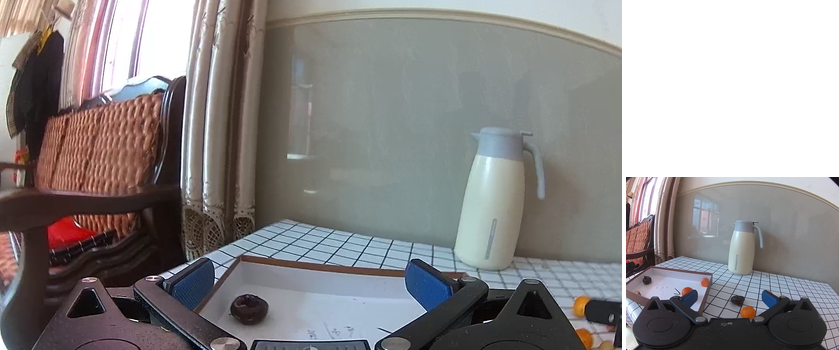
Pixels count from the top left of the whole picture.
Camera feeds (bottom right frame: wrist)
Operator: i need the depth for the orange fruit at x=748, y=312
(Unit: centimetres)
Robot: about 22.9 cm
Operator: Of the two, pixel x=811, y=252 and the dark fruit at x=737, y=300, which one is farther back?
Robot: pixel x=811, y=252
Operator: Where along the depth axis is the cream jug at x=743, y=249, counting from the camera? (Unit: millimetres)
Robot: about 457 mm
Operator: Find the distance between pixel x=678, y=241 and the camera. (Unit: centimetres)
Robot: about 74.2 cm
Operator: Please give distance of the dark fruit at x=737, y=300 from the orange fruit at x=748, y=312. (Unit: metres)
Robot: about 0.062 m
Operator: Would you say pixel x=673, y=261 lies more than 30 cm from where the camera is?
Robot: yes
